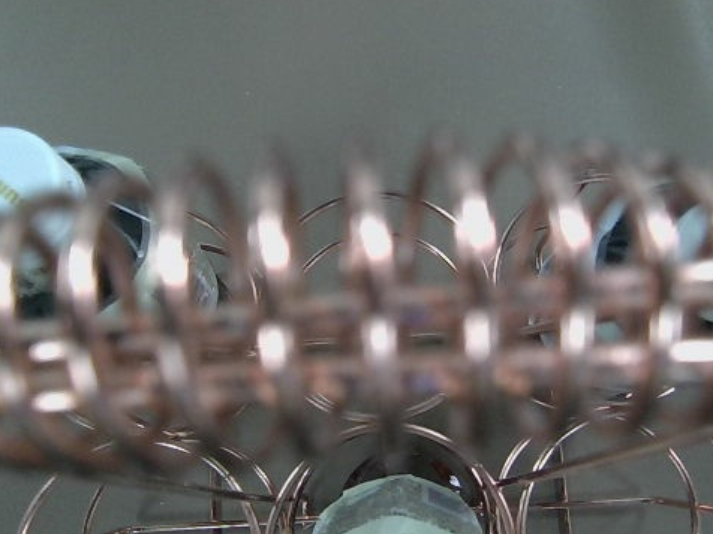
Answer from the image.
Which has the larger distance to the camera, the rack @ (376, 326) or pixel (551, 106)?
pixel (551, 106)
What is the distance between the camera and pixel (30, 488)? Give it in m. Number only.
0.355
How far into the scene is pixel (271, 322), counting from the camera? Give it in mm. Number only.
170
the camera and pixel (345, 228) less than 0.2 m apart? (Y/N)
N
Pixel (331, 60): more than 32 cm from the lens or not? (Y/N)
Y
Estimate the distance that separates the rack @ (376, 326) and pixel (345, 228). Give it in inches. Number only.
9.2
